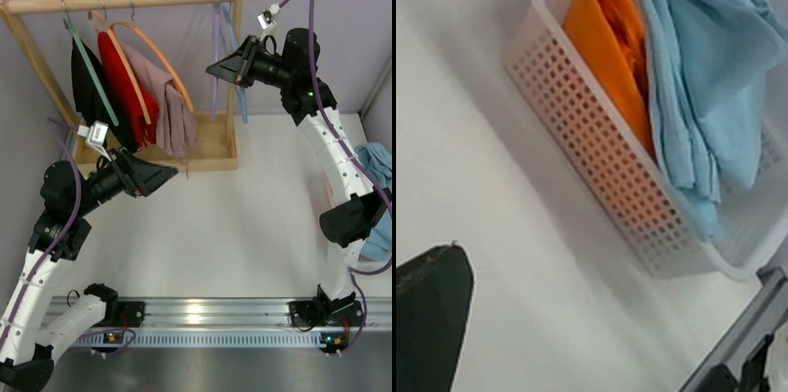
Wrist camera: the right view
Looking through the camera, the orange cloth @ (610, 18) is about 675 millimetres away.
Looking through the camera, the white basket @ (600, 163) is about 731 millimetres away.
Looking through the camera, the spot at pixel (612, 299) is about 723 millimetres away.
